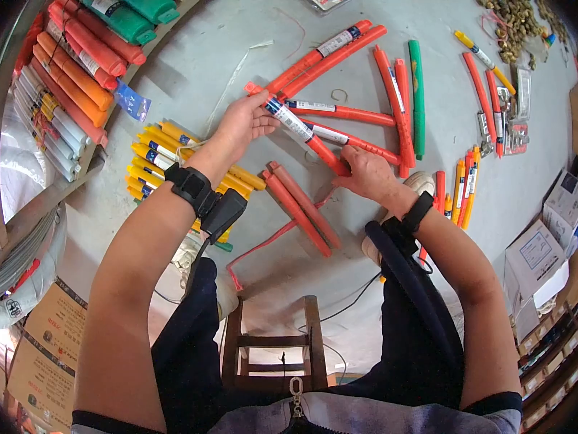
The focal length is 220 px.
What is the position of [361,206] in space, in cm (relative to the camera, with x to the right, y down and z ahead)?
(15.5, -2.2, 45.8)

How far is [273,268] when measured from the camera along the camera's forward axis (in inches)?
21.08

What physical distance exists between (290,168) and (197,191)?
21.4cm

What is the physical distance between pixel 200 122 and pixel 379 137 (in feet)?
1.083

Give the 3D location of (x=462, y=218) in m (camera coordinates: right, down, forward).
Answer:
(0.469, 0.002, 0.466)

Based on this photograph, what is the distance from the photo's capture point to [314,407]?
0.529ft

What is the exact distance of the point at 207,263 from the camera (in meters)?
0.355

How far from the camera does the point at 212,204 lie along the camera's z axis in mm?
245

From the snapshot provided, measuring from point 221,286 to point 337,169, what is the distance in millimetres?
359

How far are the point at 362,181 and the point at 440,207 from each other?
285 mm

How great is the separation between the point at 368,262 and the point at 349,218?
16.1 cm

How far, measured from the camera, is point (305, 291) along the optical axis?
0.589 meters

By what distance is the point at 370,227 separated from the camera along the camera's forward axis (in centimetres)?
34.1

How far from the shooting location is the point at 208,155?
0.241 m

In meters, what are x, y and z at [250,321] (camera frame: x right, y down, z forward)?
(-0.126, 0.344, 0.668)

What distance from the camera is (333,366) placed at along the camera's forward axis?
944 mm

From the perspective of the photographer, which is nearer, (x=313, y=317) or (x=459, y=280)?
(x=459, y=280)

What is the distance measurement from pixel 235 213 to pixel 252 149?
178mm

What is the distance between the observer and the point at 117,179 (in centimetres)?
39.2
